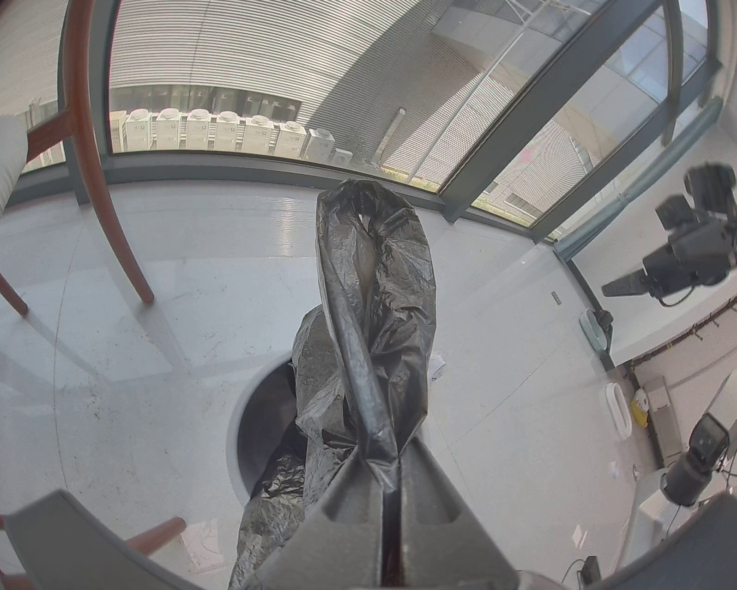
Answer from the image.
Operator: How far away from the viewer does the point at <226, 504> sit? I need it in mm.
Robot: 281
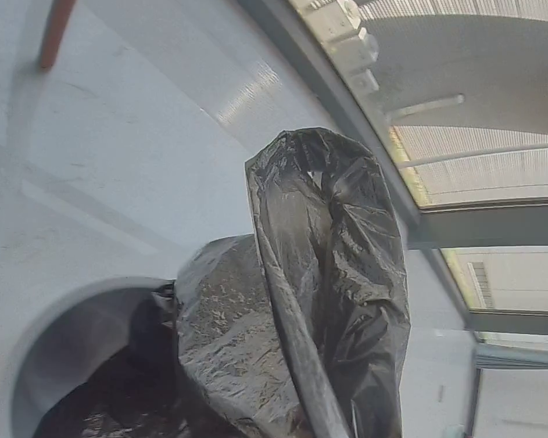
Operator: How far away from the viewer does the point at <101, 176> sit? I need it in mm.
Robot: 458
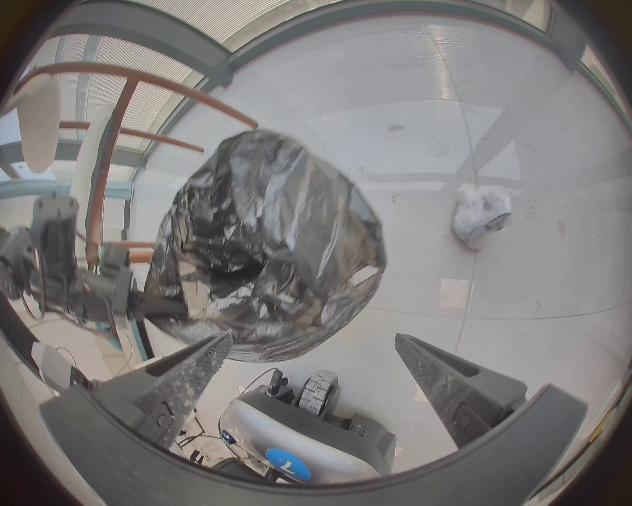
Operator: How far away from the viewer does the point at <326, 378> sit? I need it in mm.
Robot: 363
